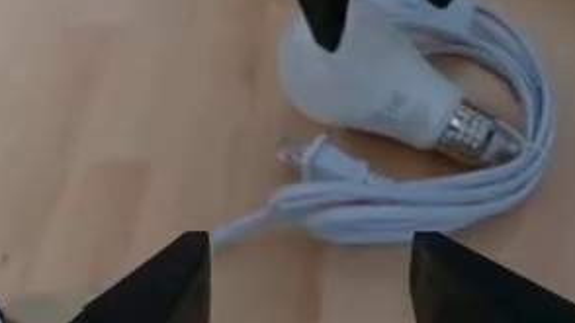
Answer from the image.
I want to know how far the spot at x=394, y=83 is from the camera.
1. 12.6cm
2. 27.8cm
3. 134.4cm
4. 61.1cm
2
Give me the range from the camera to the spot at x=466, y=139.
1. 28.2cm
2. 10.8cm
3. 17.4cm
1
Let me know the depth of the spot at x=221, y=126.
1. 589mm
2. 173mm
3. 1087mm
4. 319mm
4
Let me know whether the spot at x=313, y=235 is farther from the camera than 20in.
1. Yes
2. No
2
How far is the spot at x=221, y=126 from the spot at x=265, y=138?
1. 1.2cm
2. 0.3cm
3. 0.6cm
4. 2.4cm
4
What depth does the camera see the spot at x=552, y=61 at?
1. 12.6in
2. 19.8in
1
